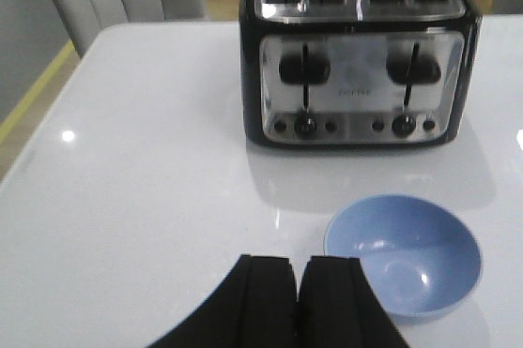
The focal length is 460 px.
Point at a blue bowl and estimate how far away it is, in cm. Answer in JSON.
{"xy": [419, 255], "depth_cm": 44.8}
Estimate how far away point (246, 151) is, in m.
0.58
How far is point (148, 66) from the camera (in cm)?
73.3
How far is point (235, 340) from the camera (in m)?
0.08
